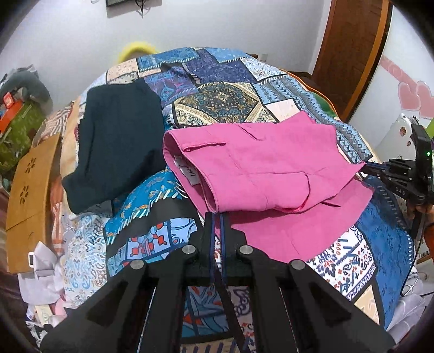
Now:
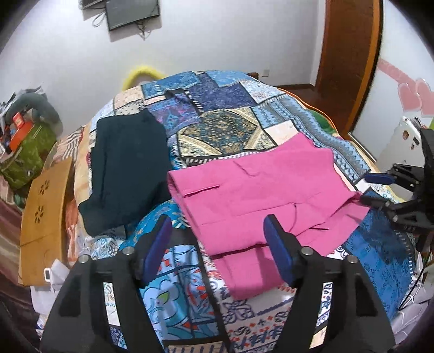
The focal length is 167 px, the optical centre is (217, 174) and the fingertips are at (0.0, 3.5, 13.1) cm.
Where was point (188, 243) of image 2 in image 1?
[186, 216]
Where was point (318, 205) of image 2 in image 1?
[330, 177]
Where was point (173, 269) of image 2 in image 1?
[168, 248]
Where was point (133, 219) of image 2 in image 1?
[121, 194]
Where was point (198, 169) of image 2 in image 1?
[200, 128]
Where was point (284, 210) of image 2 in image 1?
[297, 178]
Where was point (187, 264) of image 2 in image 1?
[185, 242]
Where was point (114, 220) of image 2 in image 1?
[100, 194]
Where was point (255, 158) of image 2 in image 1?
[260, 125]
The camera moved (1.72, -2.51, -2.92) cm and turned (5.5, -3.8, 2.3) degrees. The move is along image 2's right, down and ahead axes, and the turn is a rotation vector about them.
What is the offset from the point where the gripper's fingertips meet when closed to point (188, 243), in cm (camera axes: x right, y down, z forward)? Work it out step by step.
Match in image 1: (186, 216)
Lens distortion: too large to triangulate
Estimated depth ≈ 18.6 cm
Right of the camera ≈ -3.6 cm
Down from the camera ≈ 8.2 cm
Offset = (right, down, depth) - fingertips = (-3.6, 8.2, 18.6) - (0.0, 3.5, 13.1) = (-3.6, 4.7, 5.5) cm
Between the fingers? no
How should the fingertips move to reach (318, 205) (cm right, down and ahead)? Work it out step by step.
Match in image 1: (330, 177)
Lens distortion: too large to triangulate
Estimated depth ≈ 21.6 cm
Right of the camera ≈ 15.2 cm
Down from the camera ≈ 4.7 cm
Offset = (right, down, depth) - fingertips = (15.2, 4.7, 21.6) - (0.0, 3.5, 13.1) = (15.2, 1.2, 8.5) cm
Between the fingers? no
